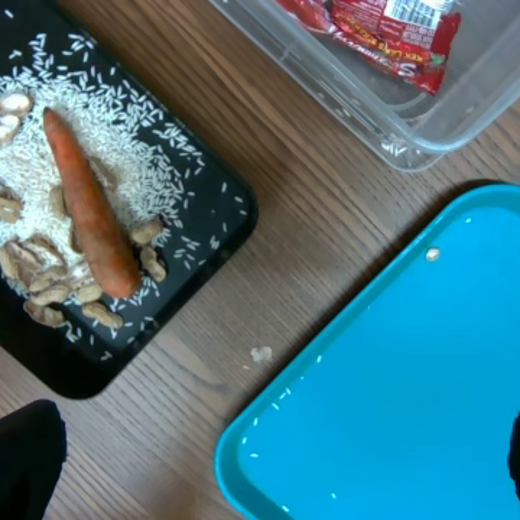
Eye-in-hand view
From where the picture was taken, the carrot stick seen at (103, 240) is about 29.9 centimeters away.
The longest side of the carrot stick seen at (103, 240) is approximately 13.1 centimeters.
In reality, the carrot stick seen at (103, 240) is 2.3 centimeters wide.
